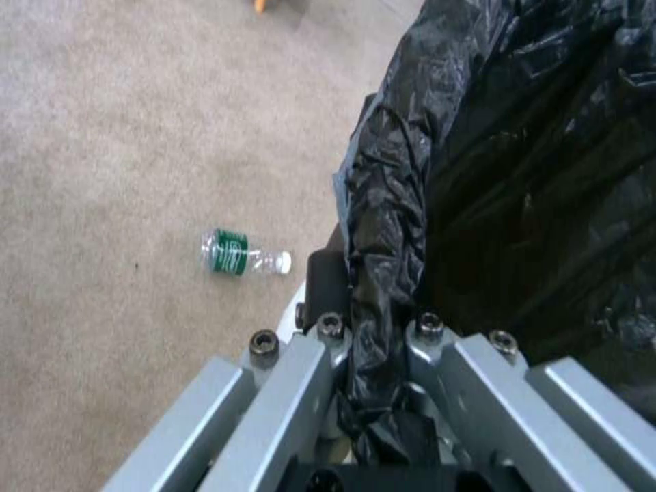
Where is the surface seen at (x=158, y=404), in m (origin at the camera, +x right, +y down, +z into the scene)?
(-0.240, 0.169, 0.468)

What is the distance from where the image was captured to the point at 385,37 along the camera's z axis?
1.559 m

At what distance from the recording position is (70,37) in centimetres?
72.6

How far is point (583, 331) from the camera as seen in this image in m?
0.189

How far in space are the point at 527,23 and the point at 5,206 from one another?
68.7 cm

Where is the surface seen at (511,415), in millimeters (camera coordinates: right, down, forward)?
(38, 26, 68)

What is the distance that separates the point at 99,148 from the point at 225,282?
1.022ft

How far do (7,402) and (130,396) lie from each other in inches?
5.09

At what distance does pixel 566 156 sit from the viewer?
0.588 ft

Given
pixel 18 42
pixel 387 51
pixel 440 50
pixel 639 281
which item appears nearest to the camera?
pixel 440 50

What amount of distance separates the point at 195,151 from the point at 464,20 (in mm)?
696

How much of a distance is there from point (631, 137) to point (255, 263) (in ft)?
1.754

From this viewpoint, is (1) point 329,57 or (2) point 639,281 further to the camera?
(1) point 329,57

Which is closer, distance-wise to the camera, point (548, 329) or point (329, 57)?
point (548, 329)

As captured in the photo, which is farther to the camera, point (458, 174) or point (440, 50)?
point (458, 174)

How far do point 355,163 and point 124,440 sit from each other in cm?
47.3

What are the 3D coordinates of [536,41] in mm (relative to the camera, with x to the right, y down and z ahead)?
(98, -72, 155)

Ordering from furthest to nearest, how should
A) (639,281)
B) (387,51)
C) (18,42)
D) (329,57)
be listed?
1. (387,51)
2. (329,57)
3. (18,42)
4. (639,281)

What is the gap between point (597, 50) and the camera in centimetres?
15.9

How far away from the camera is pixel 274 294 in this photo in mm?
635

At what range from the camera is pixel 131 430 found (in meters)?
0.440

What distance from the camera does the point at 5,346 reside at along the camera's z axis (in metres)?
0.427

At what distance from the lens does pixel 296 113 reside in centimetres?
95.7
